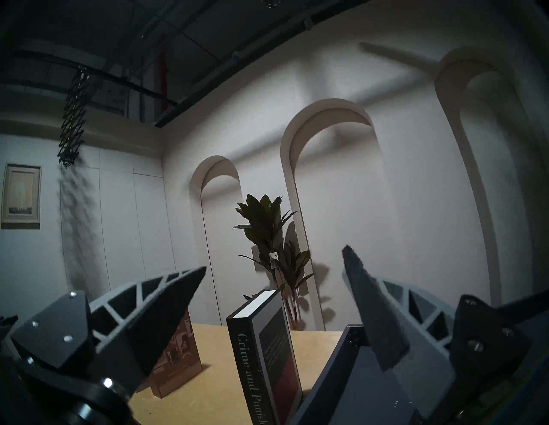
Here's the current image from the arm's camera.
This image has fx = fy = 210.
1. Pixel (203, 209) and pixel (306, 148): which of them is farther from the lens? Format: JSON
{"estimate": "pixel (203, 209)"}
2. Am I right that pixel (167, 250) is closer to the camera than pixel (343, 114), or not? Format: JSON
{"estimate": false}
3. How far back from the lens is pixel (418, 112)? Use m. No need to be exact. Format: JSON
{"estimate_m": 1.3}
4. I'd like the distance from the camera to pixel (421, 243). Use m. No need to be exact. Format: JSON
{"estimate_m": 1.3}
